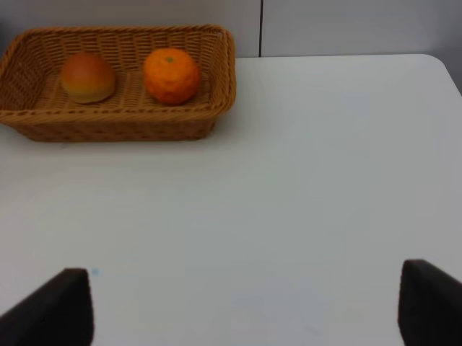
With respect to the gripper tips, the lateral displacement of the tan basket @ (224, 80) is 10 mm left.
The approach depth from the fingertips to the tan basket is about 430 mm.
